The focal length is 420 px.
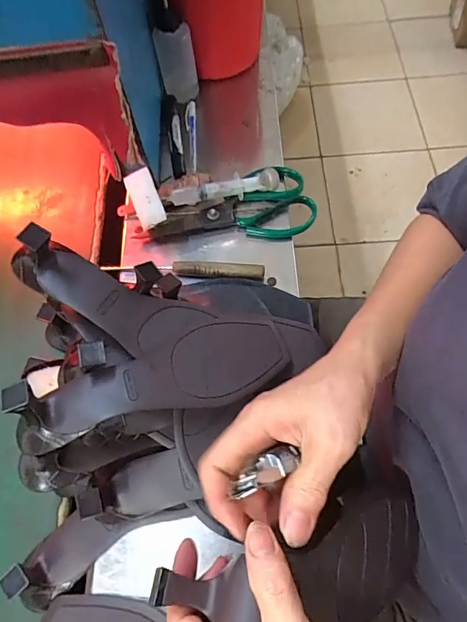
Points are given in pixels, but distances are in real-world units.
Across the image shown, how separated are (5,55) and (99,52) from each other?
79 millimetres

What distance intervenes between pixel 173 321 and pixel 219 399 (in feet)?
0.279

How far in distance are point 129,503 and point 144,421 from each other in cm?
6.9

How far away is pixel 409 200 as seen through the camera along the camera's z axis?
59.58 inches

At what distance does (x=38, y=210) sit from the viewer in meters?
0.548

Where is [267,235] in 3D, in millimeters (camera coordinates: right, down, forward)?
(39, -87, 486)

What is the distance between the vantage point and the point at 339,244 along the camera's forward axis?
1435 millimetres

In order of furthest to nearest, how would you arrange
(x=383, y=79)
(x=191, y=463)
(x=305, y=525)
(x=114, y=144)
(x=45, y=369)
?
(x=383, y=79)
(x=114, y=144)
(x=45, y=369)
(x=191, y=463)
(x=305, y=525)

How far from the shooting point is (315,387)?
0.258 meters

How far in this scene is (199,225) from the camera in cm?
49.0

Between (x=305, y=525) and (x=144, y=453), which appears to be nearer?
(x=305, y=525)

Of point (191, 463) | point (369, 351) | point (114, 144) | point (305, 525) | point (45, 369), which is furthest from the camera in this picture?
point (114, 144)

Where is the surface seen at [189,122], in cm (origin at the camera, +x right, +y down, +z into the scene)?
(-5.9, -25.4, 56.8)

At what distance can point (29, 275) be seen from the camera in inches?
13.91

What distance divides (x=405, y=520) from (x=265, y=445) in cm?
13.8

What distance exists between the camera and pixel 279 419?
25.7 centimetres

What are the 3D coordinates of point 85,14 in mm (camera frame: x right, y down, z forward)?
(-118, -237, 336)

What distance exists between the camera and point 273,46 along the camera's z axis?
1.521 metres

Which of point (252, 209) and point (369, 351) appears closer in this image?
point (369, 351)

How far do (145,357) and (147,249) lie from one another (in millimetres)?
184

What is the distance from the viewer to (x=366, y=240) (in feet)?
4.772

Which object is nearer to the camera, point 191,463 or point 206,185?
point 191,463

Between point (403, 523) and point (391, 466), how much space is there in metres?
0.042
